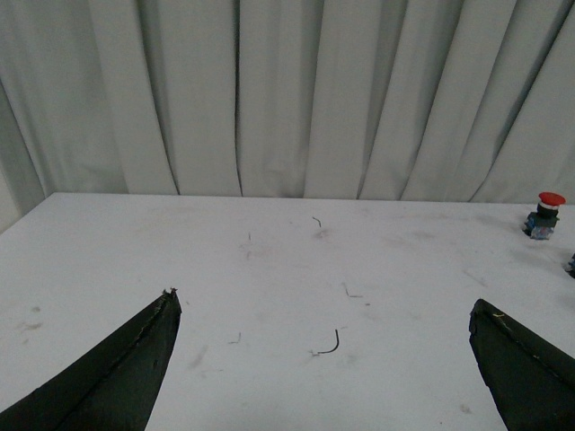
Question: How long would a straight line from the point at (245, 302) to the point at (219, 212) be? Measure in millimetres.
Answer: 233mm

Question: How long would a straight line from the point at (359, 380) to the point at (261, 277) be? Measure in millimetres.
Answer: 191mm

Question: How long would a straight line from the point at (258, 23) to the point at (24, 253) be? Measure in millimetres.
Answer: 480mm

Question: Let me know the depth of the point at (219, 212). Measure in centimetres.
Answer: 64.3cm

